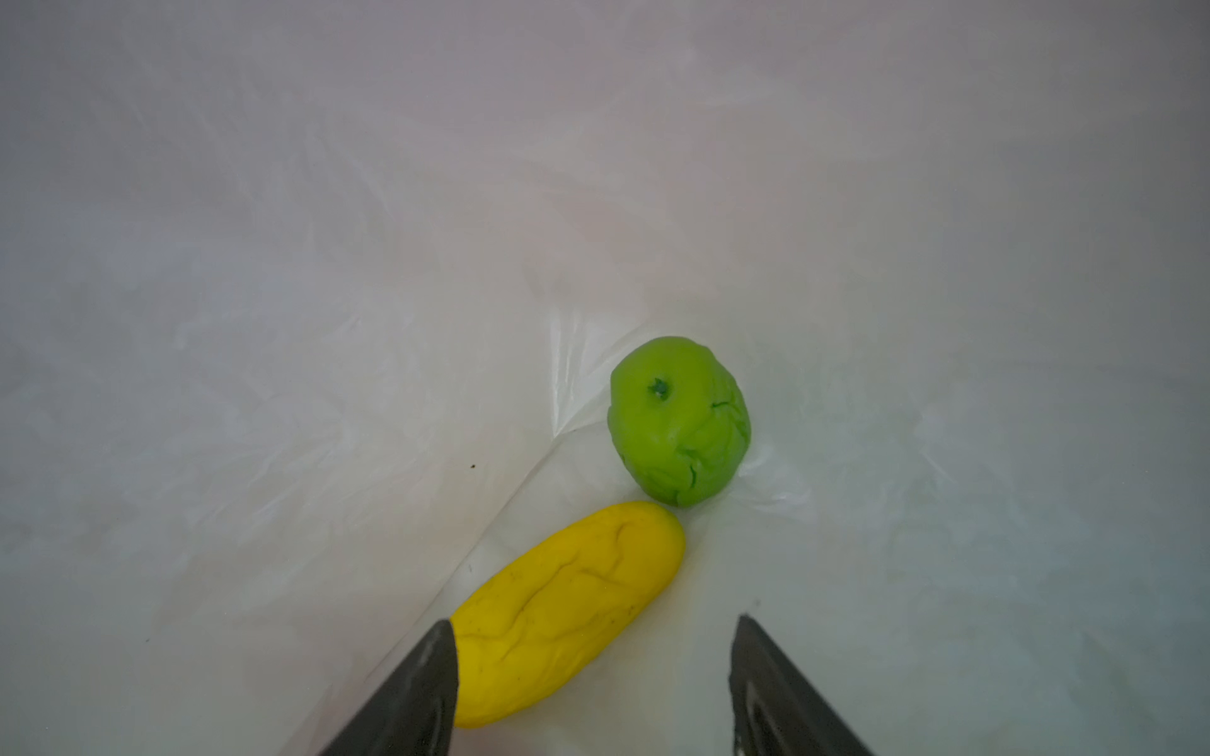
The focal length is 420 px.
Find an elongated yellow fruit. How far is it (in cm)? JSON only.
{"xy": [564, 608], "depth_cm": 17.0}
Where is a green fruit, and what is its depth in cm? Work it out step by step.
Position in the image: (677, 421)
Opposite edges: (617, 450), (739, 389)
Size in the image = sqrt((739 - 617)**2 + (450 - 389)**2) = 136 px
True size ~ 6.0 cm
Depth = focal length * true size / size in the image = 420 * 6.0 / 136 = 18.5 cm
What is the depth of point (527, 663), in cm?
16.2
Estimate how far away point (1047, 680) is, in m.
0.152
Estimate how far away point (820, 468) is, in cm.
21.8
